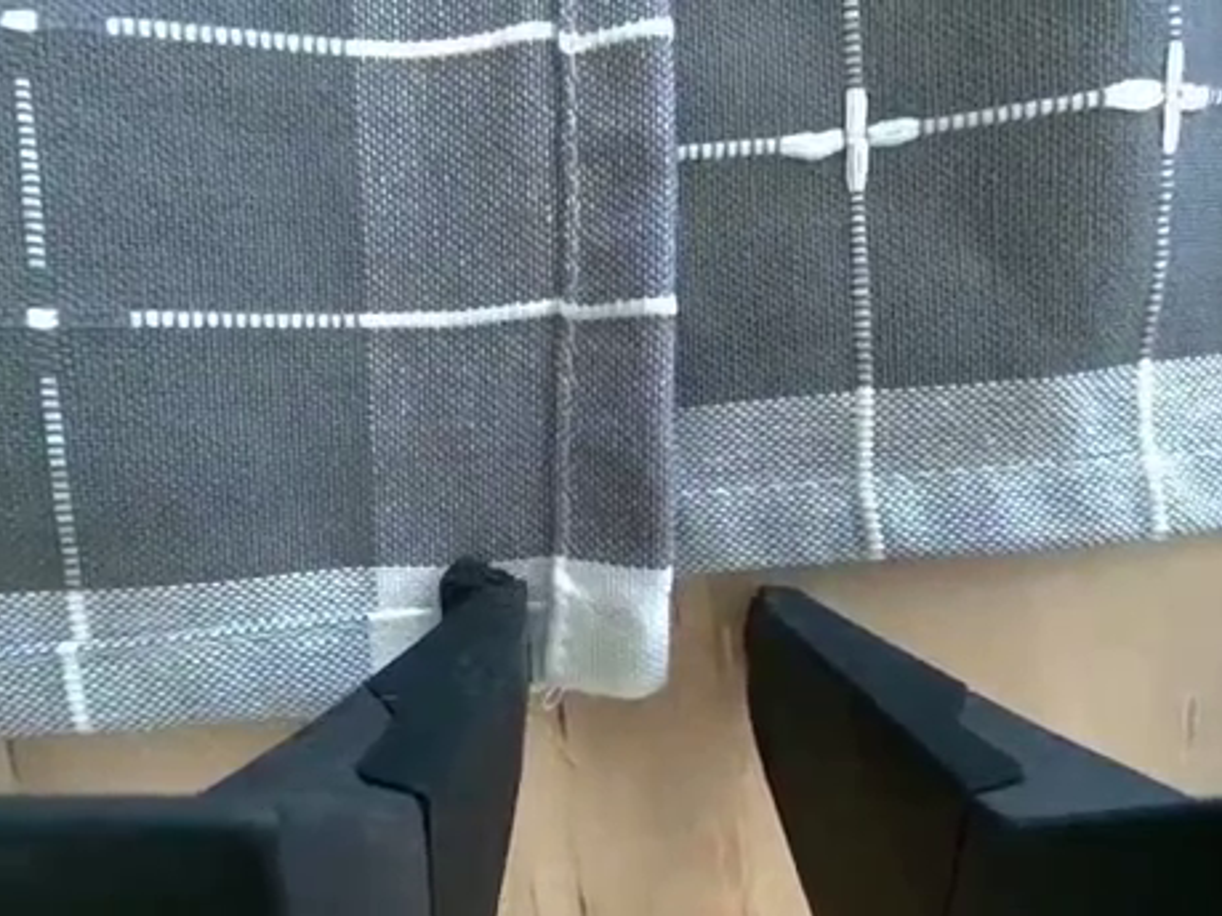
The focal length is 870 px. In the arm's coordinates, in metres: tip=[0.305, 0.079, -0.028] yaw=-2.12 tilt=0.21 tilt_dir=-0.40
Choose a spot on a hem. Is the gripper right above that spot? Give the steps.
Hem: pixel (616, 627)
Going straight down, the gripper lands at: (666, 629)
Error right in the picture ~ -0.006 m
Error up in the picture ~ 0.002 m
Picture right, in the arm's axes = (cos(yaw), sin(yaw)) = (cos(-2.12), sin(-2.12)) = (-0.522, -0.853)
Picture up, in the arm's axes = (-sin(yaw), cos(yaw)) = (0.853, -0.522)
Move = error right * picture right + error up * picture up = -0.006 * (-0.522, -0.853) + 0.002 * (0.853, -0.522) = (0.005, 0.004) m
Target = tip + move = (0.305, 0.079) + (0.005, 0.004) = (0.310, 0.083) m
Length of the move = sqrt(0.005**2 + 0.004**2) = 0.006 m
Lined up (within 0.02 m)? 0.006 < 0.02, so yes
